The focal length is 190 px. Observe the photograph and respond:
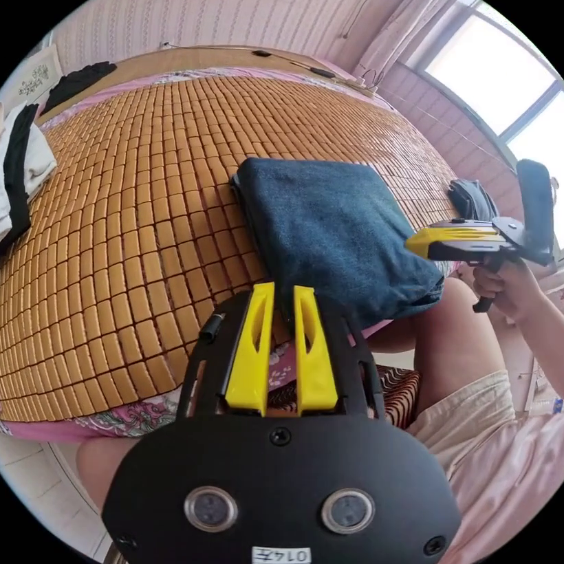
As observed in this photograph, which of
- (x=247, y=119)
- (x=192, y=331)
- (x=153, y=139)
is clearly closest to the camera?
(x=192, y=331)

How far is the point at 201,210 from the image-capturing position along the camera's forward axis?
0.299m

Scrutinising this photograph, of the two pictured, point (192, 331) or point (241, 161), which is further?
point (241, 161)

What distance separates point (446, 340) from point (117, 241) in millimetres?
678

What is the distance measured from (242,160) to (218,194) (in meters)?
0.117

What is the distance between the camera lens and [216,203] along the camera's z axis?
309 millimetres

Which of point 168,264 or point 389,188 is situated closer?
point 168,264

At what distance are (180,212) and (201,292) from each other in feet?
0.472

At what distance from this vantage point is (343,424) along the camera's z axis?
0.048m

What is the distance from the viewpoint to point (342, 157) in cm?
47.0

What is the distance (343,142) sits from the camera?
0.512 meters

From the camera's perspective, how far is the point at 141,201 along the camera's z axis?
269mm

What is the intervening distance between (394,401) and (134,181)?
660 millimetres

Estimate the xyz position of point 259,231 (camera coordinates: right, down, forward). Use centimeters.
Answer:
(-3.2, -7.3, 27.2)

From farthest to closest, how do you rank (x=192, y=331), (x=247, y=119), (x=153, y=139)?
(x=247, y=119), (x=153, y=139), (x=192, y=331)

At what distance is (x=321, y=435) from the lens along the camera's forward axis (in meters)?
0.046

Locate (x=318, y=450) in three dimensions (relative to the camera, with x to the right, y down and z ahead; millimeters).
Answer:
(10, 48, 42)

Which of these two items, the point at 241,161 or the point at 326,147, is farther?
the point at 326,147

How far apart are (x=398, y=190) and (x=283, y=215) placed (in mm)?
473

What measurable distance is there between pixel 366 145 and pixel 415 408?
31.65 inches

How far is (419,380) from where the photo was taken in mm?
326

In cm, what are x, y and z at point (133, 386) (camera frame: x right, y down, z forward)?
(-20.1, 13.9, 19.2)

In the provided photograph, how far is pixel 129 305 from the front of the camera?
0.223 metres
